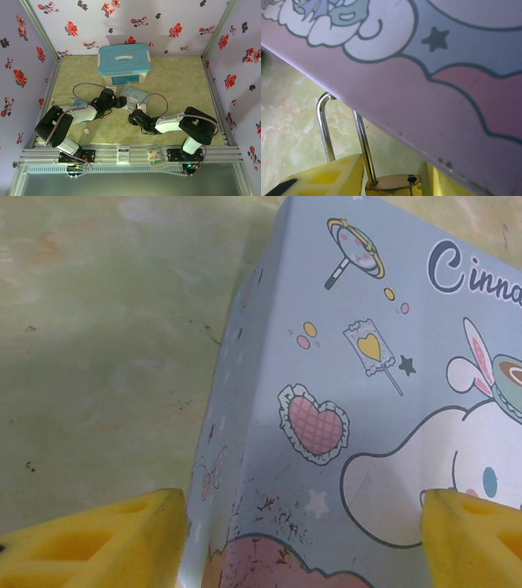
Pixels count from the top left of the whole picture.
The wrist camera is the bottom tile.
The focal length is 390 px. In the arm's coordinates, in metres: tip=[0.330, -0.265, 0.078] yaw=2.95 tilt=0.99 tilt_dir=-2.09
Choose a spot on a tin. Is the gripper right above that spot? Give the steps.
Tin: pixel (377, 373)
Spot straight below the gripper: (302, 484)
Gap right in the picture ≈ 0.016 m
Gap up in the picture ≈ 0.028 m
Picture right, in the arm's axes = (cos(yaw), sin(yaw)) = (cos(2.95), sin(2.95)) = (-0.982, 0.190)
Picture up, in the arm's axes = (-sin(yaw), cos(yaw)) = (-0.190, -0.982)
Move = gap right · picture right + gap up · picture up = 0.016 · (-0.982, 0.190) + 0.028 · (-0.190, -0.982) = (-0.021, -0.024) m
Goal = tip + move = (0.330, -0.265) + (-0.021, -0.024) = (0.309, -0.289) m
Distance to move = √((-0.021)² + (-0.024)²) = 0.032 m
Lined up (within 0.02 m)? 0.032 ≥ 0.02, so no
